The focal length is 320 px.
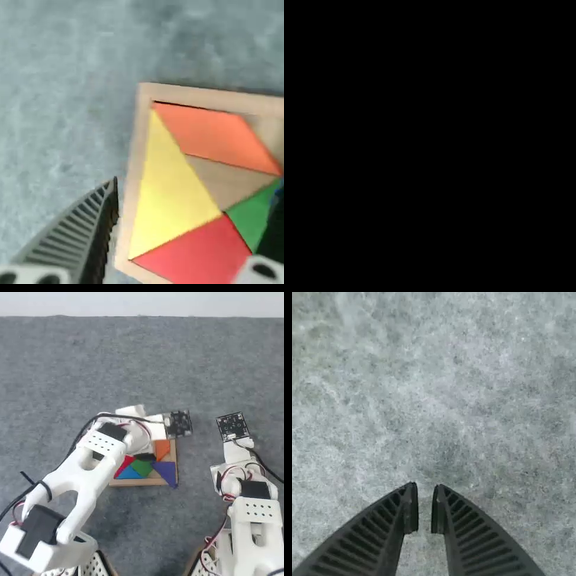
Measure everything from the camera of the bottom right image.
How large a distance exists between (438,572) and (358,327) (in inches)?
4.81

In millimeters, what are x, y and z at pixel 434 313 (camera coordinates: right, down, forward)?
(0, -59, 158)

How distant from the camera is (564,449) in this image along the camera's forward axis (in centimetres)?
16.1

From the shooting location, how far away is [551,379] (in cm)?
16.2

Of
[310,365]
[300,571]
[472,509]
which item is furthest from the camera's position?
[310,365]

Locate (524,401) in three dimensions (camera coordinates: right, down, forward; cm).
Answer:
(4.6, -1.6, 15.9)

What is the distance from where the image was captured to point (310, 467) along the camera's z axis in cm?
14.7

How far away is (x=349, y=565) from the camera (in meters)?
0.085

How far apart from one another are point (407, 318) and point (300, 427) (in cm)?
7.3

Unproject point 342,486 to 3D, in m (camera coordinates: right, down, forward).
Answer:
(-0.043, 0.025, 0.148)

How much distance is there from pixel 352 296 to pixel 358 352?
0.027m

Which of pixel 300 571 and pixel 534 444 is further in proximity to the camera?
pixel 534 444

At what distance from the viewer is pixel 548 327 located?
16.4cm

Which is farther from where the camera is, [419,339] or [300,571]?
[419,339]

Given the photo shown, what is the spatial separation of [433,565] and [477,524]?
55 mm

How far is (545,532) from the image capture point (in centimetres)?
15.7

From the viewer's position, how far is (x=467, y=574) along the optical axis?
8.5 cm

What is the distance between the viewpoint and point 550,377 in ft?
0.531

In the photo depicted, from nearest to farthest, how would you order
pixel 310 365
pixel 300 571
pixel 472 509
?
pixel 300 571 → pixel 472 509 → pixel 310 365

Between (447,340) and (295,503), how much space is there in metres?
0.105

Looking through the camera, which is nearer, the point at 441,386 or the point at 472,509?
the point at 472,509

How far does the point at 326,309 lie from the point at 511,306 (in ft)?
0.297

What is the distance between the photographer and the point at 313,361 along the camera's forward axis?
150mm
